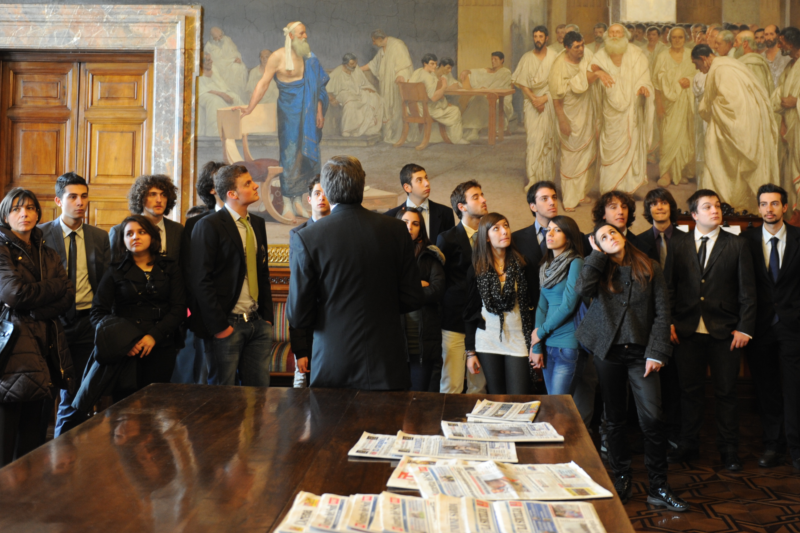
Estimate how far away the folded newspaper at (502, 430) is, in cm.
261.7
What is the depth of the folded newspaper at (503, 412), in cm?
288.5
